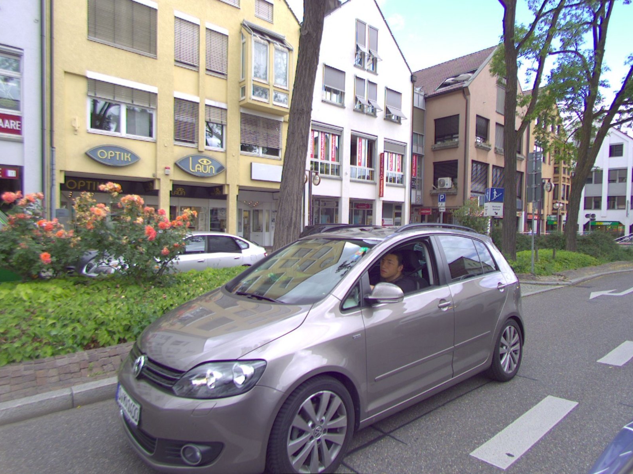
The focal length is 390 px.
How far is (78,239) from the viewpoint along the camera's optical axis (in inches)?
216

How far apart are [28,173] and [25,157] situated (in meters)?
0.53

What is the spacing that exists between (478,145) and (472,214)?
675 cm

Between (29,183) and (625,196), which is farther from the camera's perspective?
(625,196)

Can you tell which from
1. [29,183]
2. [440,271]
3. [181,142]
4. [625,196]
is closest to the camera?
[440,271]

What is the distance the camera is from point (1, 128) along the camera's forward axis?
13441mm

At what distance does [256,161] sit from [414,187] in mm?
14938

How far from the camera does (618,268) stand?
1507 cm

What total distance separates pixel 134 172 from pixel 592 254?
19.3 metres

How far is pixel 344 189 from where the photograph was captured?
932 inches

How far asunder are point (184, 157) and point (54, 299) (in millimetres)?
13250

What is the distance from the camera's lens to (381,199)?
84.9 feet

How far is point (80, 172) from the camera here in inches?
597

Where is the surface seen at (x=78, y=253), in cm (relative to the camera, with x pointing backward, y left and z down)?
(-521, 314, 21)

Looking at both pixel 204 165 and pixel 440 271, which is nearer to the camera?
pixel 440 271

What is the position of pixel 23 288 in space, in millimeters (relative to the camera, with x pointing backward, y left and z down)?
(-4845, 3568, 606)

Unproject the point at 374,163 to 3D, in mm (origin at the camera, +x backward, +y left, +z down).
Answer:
(-25738, -3834, -4656)

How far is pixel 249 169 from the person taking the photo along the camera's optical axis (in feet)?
64.0

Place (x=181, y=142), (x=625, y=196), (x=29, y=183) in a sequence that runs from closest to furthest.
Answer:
1. (x=29, y=183)
2. (x=181, y=142)
3. (x=625, y=196)

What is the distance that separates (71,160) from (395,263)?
49.6 ft

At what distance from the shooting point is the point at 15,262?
508cm

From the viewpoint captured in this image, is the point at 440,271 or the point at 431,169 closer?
the point at 440,271

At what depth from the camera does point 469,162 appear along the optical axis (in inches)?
1112
